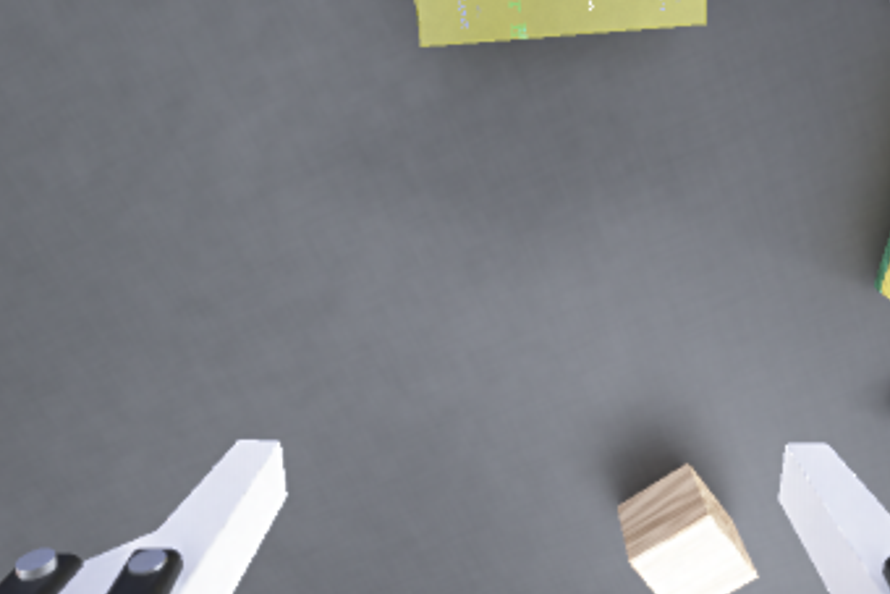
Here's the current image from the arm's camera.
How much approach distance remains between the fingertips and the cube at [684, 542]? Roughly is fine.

157 mm.

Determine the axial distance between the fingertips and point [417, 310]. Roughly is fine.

196 mm.

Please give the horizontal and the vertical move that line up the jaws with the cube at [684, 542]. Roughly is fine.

Right: 69 mm and down: 138 mm.

